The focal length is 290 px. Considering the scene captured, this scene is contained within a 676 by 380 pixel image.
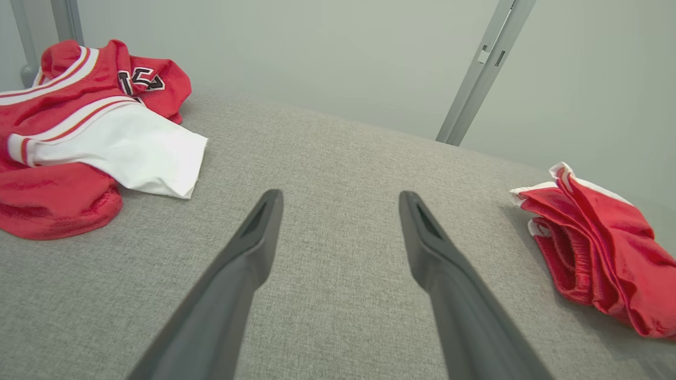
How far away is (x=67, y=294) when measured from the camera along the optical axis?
0.164 m

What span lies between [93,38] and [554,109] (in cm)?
120.3

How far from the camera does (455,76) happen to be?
70.2 cm

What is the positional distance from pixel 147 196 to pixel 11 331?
116 mm

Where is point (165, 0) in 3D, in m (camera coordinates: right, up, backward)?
(-0.404, 0.446, -0.642)

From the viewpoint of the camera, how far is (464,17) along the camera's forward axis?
2.064ft

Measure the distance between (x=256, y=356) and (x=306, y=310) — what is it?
0.133ft

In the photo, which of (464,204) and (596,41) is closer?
(464,204)

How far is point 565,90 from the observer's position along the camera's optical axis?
70.4cm

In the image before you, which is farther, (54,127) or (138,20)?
(138,20)

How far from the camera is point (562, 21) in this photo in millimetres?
625

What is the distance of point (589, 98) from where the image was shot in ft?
2.327

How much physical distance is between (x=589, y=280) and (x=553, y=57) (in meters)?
0.650

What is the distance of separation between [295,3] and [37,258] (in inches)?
26.03

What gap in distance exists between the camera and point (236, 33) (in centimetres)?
67.5

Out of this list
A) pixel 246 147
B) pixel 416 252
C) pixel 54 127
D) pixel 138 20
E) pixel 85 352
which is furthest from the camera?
pixel 138 20

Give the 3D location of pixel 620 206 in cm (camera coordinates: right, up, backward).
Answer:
(28.0, -1.6, -28.6)

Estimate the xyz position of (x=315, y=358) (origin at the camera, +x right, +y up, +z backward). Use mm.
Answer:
(-13, -101, -173)

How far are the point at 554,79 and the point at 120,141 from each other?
0.874 metres

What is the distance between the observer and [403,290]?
219 millimetres

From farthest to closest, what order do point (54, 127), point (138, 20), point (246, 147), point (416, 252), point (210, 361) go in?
point (138, 20) → point (246, 147) → point (54, 127) → point (416, 252) → point (210, 361)

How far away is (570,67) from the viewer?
675 millimetres

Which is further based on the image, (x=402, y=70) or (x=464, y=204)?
(x=402, y=70)
